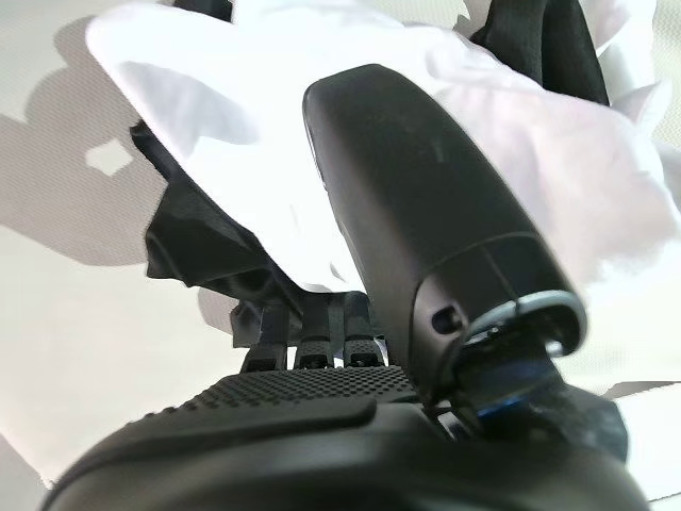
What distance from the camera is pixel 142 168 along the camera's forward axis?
29.5 cm

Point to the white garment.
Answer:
(245, 139)
